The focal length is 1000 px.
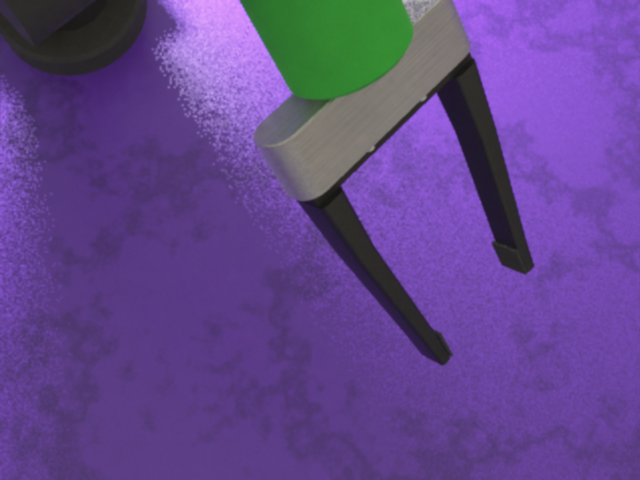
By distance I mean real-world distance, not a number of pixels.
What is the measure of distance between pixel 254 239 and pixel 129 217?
113mm

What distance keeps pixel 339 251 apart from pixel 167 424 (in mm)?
446

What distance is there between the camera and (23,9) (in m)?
0.806

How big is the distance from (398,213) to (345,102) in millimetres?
491

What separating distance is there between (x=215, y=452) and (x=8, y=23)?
0.423m

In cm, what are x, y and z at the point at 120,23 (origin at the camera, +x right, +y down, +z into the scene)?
(-17.9, -19.5, 90.2)

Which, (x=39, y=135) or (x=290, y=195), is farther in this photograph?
(x=39, y=135)

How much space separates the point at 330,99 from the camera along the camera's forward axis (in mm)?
404

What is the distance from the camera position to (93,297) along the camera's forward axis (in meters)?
0.874

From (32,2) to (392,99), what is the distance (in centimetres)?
48.3

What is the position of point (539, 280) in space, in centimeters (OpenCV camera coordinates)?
(19.2, 3.5, 87.9)

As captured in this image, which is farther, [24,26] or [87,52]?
[87,52]

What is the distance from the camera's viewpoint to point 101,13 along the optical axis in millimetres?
904

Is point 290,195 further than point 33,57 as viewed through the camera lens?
No

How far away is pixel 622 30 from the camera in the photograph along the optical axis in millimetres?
940

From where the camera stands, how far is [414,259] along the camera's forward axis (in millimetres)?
884

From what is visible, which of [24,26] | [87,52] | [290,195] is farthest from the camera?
[87,52]

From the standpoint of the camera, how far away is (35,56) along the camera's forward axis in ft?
2.938

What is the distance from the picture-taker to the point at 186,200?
0.896 metres

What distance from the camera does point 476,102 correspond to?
0.456 meters

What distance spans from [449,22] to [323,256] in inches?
18.48

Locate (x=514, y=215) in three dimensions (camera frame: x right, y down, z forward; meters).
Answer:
(0.096, -0.012, 0.498)

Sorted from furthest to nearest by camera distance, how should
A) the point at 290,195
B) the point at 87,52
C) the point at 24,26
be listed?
the point at 87,52 > the point at 24,26 > the point at 290,195
